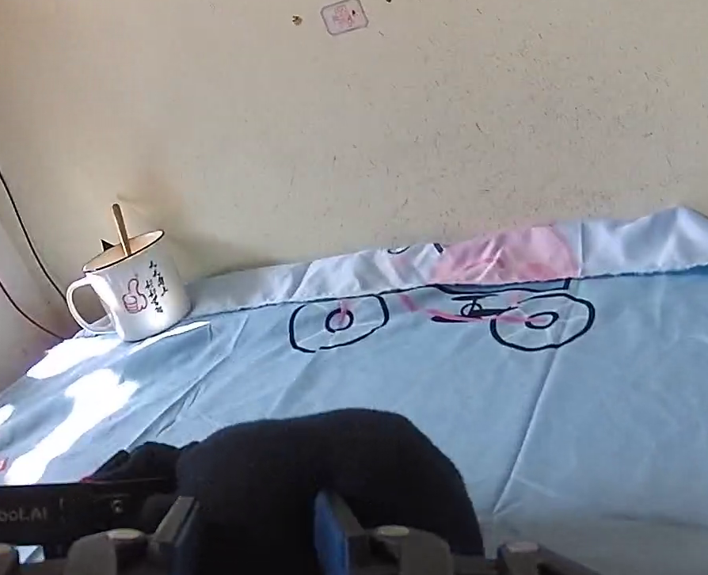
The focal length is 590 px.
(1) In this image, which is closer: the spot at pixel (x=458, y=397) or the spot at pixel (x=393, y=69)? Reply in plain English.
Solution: Between the spot at pixel (x=458, y=397) and the spot at pixel (x=393, y=69), the one closer to the camera is the spot at pixel (x=458, y=397).
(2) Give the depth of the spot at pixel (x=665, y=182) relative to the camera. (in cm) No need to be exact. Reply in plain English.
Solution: The distance from the camera to the spot at pixel (x=665, y=182) comes out to 38 centimeters.
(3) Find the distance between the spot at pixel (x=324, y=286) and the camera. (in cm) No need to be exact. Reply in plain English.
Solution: Relative to the camera, the spot at pixel (x=324, y=286) sits at a depth of 51 centimeters.
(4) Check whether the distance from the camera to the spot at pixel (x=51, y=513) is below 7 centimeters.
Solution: nope
